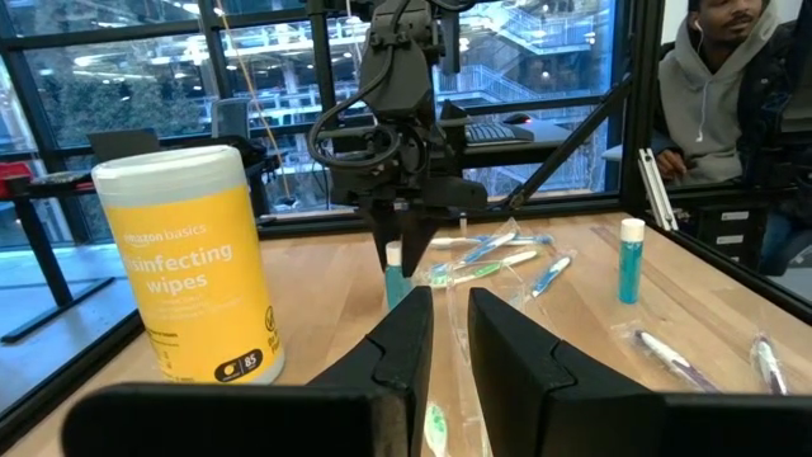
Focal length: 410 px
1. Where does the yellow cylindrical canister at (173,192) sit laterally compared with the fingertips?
18.0 cm left
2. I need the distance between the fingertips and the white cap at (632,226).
39.9 cm
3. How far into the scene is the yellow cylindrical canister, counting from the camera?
29.2 cm
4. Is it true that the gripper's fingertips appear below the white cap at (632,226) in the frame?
yes
